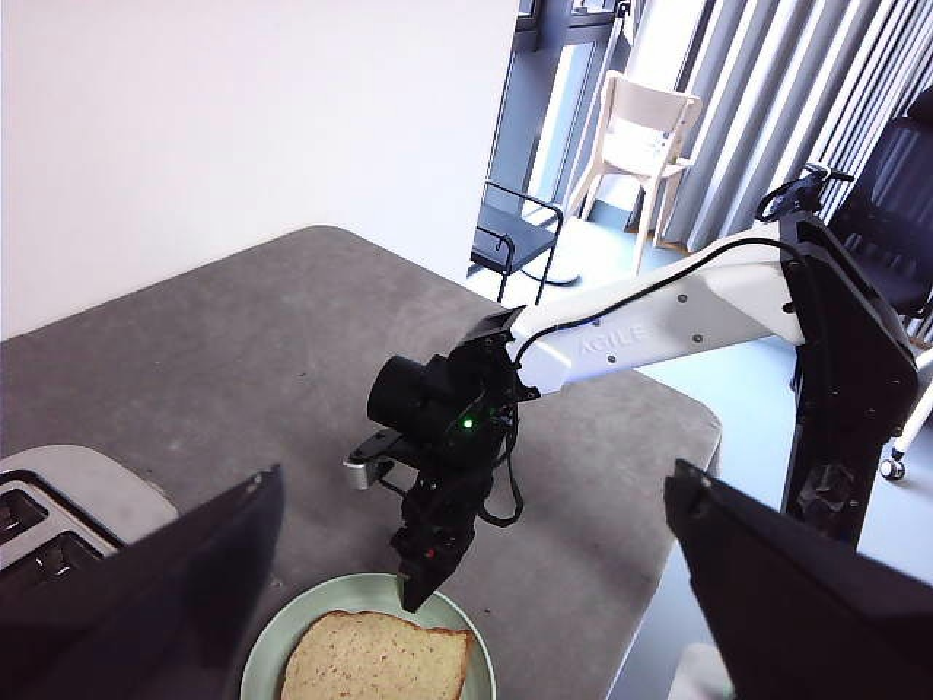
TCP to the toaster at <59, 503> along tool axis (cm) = 25.0
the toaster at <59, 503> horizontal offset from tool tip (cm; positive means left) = 26.8
